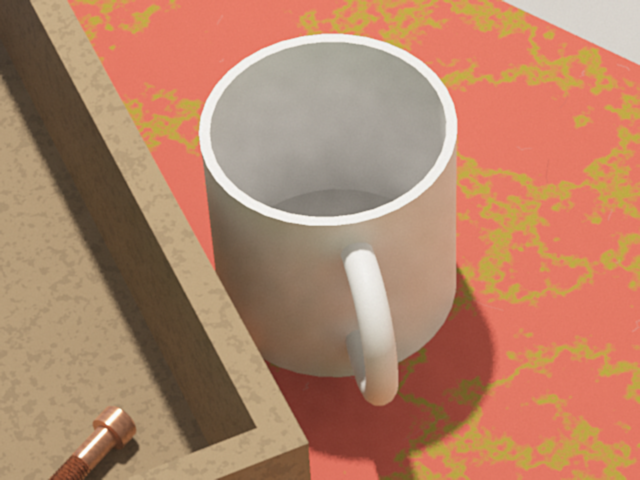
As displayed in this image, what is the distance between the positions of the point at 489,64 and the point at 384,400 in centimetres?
17.7

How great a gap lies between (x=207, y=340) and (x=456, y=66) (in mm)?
203

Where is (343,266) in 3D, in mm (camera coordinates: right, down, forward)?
(7, 8, 759)

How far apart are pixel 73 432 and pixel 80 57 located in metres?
0.118

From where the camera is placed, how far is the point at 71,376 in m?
0.802

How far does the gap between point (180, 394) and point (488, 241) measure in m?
0.118

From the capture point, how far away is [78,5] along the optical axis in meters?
0.914

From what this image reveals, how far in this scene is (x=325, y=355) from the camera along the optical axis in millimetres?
793

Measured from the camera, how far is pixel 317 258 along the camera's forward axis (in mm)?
756

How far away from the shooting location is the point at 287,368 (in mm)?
804

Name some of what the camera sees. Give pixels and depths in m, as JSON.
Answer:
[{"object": "mug", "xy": [334, 161], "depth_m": 0.836}]

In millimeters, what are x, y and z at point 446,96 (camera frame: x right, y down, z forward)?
(39, -44, 775)

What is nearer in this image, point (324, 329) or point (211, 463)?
point (211, 463)

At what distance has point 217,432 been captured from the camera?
761 millimetres

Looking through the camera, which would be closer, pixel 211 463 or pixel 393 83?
pixel 211 463

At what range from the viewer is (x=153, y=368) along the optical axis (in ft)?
2.634

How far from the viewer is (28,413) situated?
2.604 feet

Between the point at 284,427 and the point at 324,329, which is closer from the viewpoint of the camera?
the point at 284,427
